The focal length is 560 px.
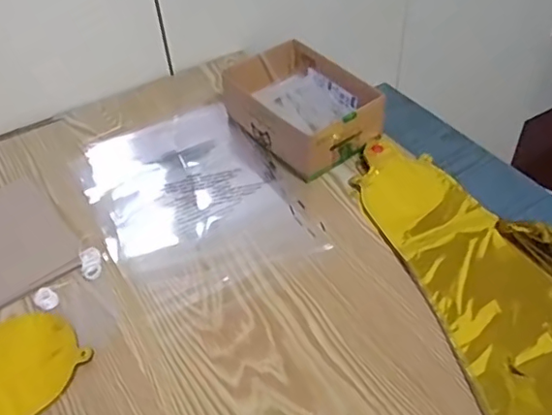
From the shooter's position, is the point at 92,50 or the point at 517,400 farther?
the point at 92,50

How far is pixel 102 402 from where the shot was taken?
0.49 m

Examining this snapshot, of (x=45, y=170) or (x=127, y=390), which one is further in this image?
(x=45, y=170)

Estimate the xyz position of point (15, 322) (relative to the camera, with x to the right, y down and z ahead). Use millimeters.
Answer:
(-257, 113, 550)

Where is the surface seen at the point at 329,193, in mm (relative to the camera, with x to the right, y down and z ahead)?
(64, -17, 662)

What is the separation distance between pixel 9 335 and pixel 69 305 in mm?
60

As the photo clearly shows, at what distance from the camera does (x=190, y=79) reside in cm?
85.9

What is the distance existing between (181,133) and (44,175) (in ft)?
0.60

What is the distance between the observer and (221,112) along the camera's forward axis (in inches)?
30.45

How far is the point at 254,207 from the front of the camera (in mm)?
651

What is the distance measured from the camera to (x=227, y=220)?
639 millimetres

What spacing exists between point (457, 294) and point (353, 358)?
127 mm

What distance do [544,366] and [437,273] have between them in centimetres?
12.5

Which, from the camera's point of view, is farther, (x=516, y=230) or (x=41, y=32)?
(x=41, y=32)

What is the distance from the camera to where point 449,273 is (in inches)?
22.19

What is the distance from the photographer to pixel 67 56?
77.3 centimetres

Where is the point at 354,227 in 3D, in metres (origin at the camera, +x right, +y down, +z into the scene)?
(0.088, 0.022, 0.623)

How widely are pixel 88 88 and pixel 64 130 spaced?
0.08 metres

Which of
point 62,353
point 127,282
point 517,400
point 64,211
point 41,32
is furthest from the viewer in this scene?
point 41,32

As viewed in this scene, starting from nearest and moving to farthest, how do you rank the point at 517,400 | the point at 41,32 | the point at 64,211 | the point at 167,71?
1. the point at 517,400
2. the point at 64,211
3. the point at 41,32
4. the point at 167,71

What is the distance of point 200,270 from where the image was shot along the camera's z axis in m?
0.59

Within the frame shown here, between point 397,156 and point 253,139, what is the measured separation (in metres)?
0.18

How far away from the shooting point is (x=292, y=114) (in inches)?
29.19
